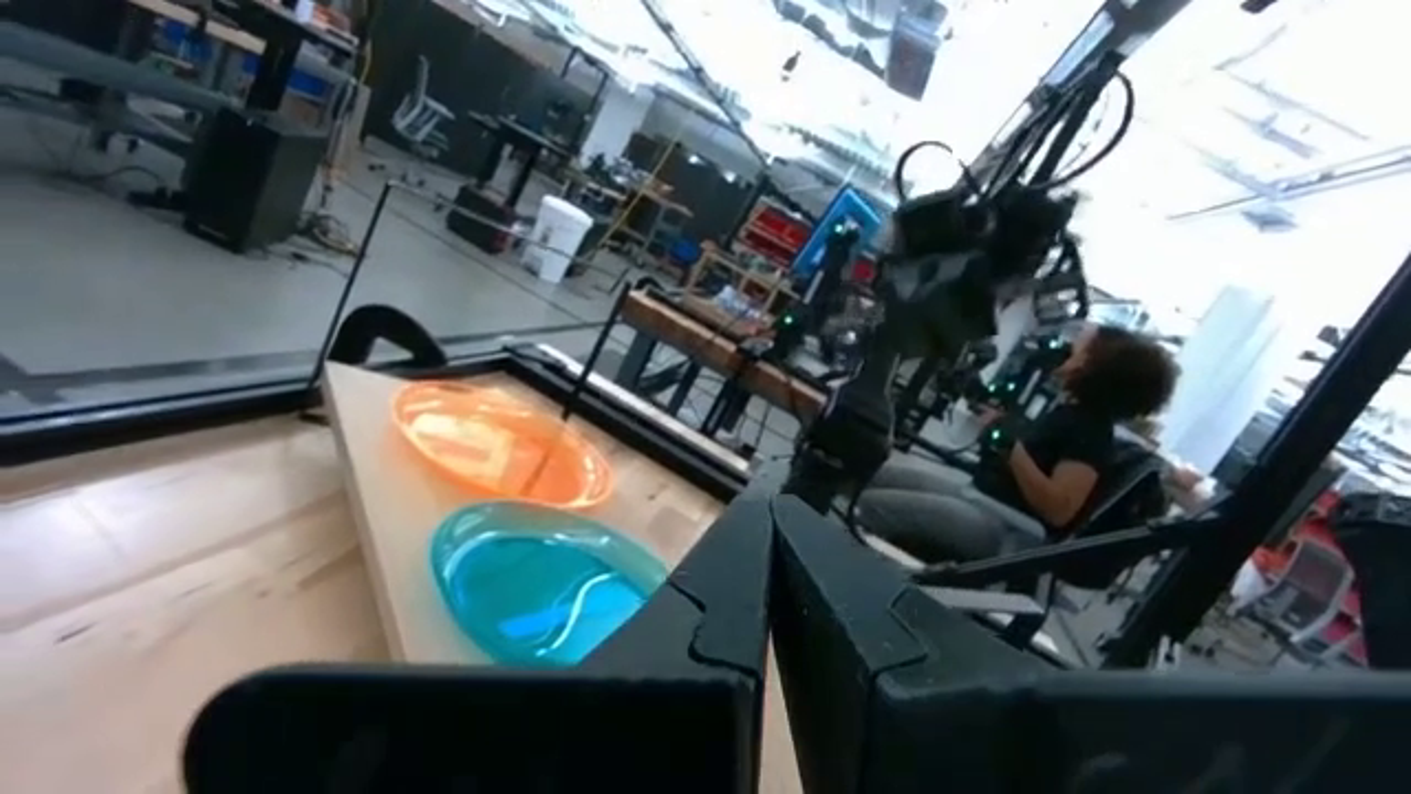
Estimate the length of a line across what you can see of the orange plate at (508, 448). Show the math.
Real size ~ 16.3 cm
Opposite edges: (399, 395), (604, 498)
Size in pixels = sqrt((604 - 399)**2 + (498 - 395)**2) = 229 px
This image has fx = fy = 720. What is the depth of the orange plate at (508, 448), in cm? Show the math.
Distance = focal length * real size / size in pixels = 720 * 16.3 / 229 = 51.2 cm
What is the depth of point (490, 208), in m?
4.903
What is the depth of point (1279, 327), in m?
4.139
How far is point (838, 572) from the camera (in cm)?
7.7
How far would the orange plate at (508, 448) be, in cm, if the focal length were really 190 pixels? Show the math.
Distance = focal length * real size / size in pixels = 190 * 16.3 / 229 = 13.5 cm
